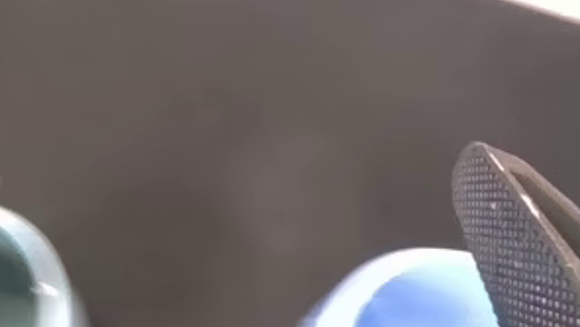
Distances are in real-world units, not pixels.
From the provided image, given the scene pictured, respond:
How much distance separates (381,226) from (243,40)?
12.0 cm

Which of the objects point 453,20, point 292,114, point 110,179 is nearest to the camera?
point 110,179

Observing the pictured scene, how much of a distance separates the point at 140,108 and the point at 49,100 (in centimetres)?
4.6

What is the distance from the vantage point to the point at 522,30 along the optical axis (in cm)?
38.5

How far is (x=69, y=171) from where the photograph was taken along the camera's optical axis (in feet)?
0.976

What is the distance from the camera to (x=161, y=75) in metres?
0.326

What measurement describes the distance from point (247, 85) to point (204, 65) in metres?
0.025

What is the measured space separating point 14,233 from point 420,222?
205 millimetres

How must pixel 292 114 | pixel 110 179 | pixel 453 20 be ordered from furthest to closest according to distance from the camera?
pixel 453 20, pixel 292 114, pixel 110 179

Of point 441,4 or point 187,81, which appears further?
point 441,4

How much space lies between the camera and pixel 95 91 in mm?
315

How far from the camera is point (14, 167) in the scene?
11.46 inches

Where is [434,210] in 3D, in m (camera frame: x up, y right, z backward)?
(-0.024, 0.070, -0.333)

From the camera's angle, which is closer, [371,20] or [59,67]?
[59,67]

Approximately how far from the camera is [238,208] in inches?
12.26

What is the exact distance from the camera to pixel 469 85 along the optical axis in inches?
14.33

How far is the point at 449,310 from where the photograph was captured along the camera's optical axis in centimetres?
25.2

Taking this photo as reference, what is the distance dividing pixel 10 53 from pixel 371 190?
197 millimetres

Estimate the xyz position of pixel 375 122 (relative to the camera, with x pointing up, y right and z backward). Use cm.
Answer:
(2.1, 4.2, -34.3)

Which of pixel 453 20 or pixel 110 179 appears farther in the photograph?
pixel 453 20

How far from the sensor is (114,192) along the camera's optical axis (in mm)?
299

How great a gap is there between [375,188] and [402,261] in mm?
123

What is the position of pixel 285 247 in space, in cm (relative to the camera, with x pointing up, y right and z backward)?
(-4.1, -0.3, -31.0)
